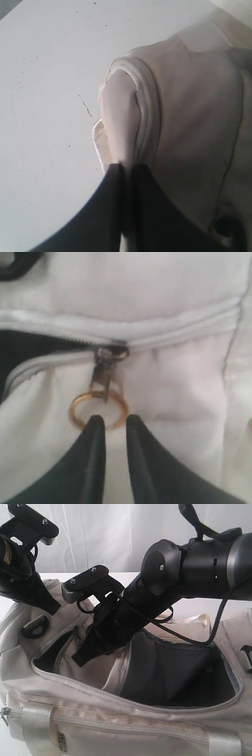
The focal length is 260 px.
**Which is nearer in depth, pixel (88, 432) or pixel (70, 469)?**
Pixel (70, 469).

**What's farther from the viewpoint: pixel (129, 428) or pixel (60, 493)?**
Pixel (129, 428).

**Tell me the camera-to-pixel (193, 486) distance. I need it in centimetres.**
6.7 centimetres.

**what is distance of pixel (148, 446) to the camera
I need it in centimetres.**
8.9 centimetres.

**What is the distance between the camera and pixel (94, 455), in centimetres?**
8.6 centimetres.

